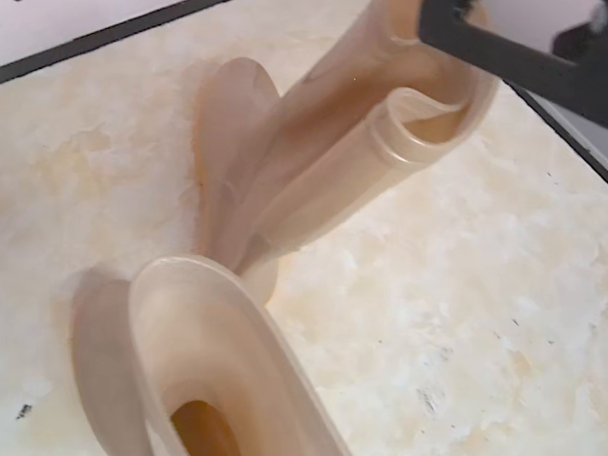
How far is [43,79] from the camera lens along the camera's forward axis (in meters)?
0.528

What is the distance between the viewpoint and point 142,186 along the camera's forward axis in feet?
1.667

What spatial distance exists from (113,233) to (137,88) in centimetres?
15.9

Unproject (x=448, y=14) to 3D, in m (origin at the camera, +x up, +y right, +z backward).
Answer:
(0.066, 0.044, -0.202)

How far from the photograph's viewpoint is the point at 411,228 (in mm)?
571

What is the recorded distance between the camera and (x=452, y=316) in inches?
21.29

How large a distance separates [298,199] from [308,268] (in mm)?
205

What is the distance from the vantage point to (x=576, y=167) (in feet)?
2.161

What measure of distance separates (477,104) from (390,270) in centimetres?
26.8

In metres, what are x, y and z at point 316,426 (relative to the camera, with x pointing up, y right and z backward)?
(-0.062, 0.002, -0.206)

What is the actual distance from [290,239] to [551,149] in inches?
16.29

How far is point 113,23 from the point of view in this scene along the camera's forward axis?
24.42 inches

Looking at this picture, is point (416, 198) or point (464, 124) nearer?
point (464, 124)

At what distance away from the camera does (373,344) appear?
1.664 feet

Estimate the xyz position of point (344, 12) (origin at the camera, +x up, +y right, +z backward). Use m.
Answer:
(0.235, 0.041, -0.683)

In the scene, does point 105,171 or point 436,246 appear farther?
point 436,246

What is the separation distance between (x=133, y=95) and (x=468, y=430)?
397 millimetres

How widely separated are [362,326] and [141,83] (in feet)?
0.995

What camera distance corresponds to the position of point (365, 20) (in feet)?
1.041

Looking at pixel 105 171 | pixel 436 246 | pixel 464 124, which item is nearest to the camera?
pixel 464 124

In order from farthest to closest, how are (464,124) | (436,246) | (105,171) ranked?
(436,246)
(105,171)
(464,124)

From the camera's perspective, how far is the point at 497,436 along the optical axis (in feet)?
1.654

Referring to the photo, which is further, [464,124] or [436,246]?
[436,246]
